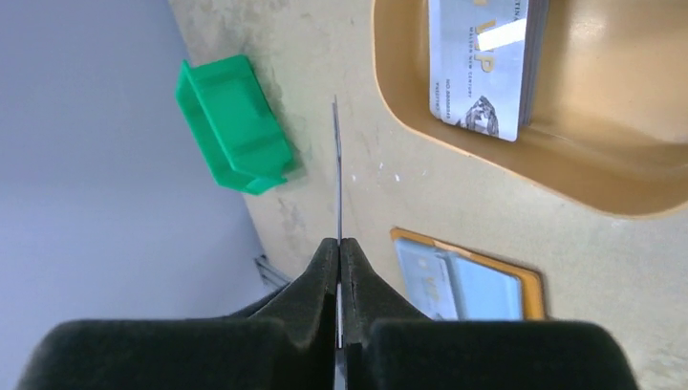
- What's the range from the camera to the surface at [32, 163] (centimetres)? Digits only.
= 66.0
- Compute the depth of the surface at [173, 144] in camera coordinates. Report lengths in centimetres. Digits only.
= 77.3
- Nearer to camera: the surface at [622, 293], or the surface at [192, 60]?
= surface at [622, 293]
